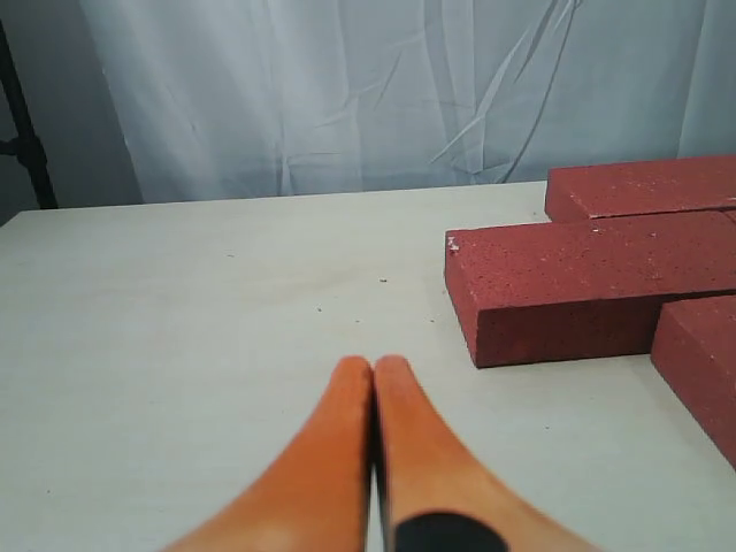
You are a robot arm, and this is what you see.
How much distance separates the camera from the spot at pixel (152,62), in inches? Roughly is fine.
The depth is 26 in.

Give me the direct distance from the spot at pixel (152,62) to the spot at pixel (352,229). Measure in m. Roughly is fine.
Straight line: 0.31 m.

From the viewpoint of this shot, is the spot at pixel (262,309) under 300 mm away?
No.

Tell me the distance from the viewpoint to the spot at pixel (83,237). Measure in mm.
It's about 627 mm away.

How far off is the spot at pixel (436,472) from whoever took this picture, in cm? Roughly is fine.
7 cm.

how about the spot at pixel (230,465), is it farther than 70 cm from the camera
No.

